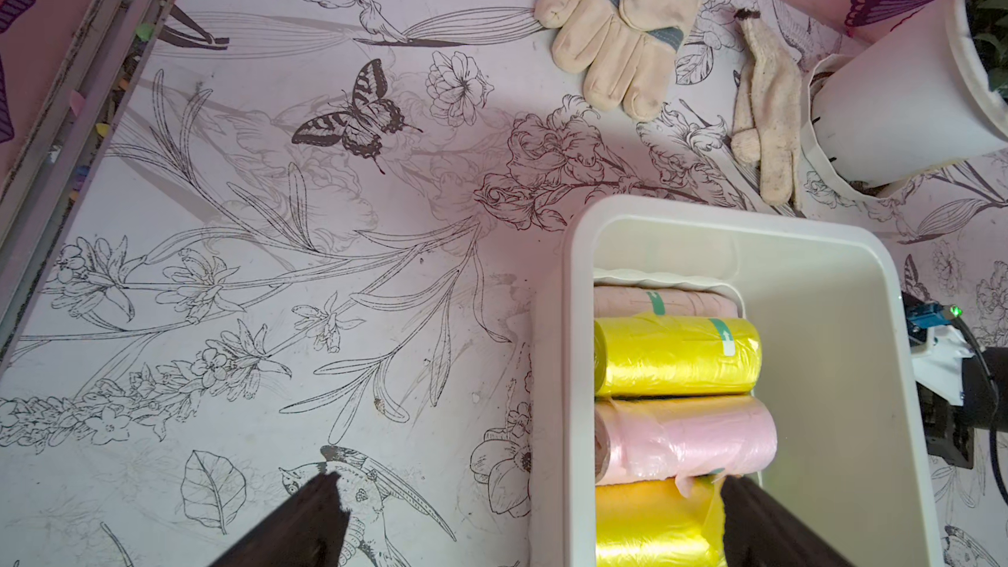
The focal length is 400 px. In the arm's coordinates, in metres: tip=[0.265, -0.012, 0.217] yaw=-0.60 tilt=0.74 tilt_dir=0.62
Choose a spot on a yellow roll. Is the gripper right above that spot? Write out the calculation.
Yellow roll: at (653, 354)
Where the gripper would land: (449, 412)
Gap right in the picture: about 0.115 m
Gap up in the picture: about 0.037 m
Picture right, in the arm's axes = (cos(yaw), sin(yaw)) = (cos(-0.60), sin(-0.60)) = (0.825, -0.565)
Picture up, in the arm's axes = (-sin(yaw), cos(yaw)) = (0.565, 0.825)
Move = gap right * picture right + gap up * picture up = 0.115 * (0.825, -0.565) + 0.037 * (0.565, 0.825) = (0.116, -0.034) m
Target = tip + move = (0.265, -0.012) + (0.116, -0.034) = (0.381, -0.046) m
Length of the move = sqrt(0.116^2 + (-0.034)^2) = 0.121 m
Lined up (within 0.02 m)? 0.121 >= 0.02, so no
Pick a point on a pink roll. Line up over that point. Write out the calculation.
Pink roll: at (684, 437)
Where the gripper would land: (449, 412)
Gap right in the picture: about 0.131 m
Gap up in the picture: about -0.009 m
Picture right, in the arm's axes = (cos(yaw), sin(yaw)) = (cos(-0.60), sin(-0.60)) = (0.825, -0.565)
Picture up, in the arm's axes = (-sin(yaw), cos(yaw)) = (0.565, 0.825)
Move = gap right * picture right + gap up * picture up = 0.131 * (0.825, -0.565) + (-0.009) * (0.565, 0.825) = (0.103, -0.081) m
Target = tip + move = (0.265, -0.012) + (0.103, -0.081) = (0.368, -0.093) m
Length of the move = sqrt(0.103^2 + (-0.081)^2) = 0.131 m
Already lined up (within 0.02 m)? 0.131 >= 0.02, so no
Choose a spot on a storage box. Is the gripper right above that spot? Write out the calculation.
Storage box: at (809, 273)
Where the gripper would land: (449, 412)
Gap right in the picture: about 0.223 m
Gap up in the picture: about 0.087 m
Picture right, in the arm's axes = (cos(yaw), sin(yaw)) = (cos(-0.60), sin(-0.60)) = (0.825, -0.565)
Picture up, in the arm's axes = (-sin(yaw), cos(yaw)) = (0.565, 0.825)
Move = gap right * picture right + gap up * picture up = 0.223 * (0.825, -0.565) + 0.087 * (0.565, 0.825) = (0.233, -0.054) m
Target = tip + move = (0.265, -0.012) + (0.233, -0.054) = (0.498, -0.066) m
Length of the move = sqrt(0.233^2 + (-0.054)^2) = 0.239 m
Lined up (within 0.02 m)? 0.239 >= 0.02, so no
